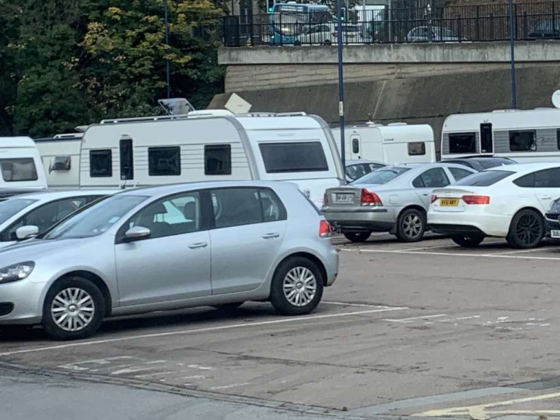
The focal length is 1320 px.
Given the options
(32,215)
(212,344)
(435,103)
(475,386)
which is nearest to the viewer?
(475,386)

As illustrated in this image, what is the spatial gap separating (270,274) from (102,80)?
1854 inches

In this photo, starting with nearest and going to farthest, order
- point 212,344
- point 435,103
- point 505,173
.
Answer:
1. point 212,344
2. point 505,173
3. point 435,103

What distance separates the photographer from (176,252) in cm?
1511

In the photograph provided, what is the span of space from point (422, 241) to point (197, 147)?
5.55 meters

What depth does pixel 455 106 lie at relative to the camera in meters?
54.0

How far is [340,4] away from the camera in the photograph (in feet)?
135

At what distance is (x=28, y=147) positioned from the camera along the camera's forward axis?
3427 cm

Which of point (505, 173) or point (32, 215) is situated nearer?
point (32, 215)

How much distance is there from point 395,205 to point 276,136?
2987mm

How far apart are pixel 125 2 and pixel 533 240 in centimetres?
3817

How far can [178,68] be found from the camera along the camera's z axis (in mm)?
62139

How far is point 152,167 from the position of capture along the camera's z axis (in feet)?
103

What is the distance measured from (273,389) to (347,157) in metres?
32.4

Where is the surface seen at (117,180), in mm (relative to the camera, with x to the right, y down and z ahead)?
(-3994, -724, 32644)

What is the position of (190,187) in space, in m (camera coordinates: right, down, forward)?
(-1.06, -0.26, 15.57)

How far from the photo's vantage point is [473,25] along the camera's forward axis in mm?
58222

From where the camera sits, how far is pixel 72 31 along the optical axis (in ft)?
199

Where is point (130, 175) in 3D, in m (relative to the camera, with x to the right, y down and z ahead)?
(-3.63, -0.84, 32.23)

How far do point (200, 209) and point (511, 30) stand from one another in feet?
123

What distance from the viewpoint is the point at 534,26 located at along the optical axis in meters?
55.1

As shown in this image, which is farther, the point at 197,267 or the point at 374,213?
the point at 374,213

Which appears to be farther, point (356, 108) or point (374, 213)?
point (356, 108)
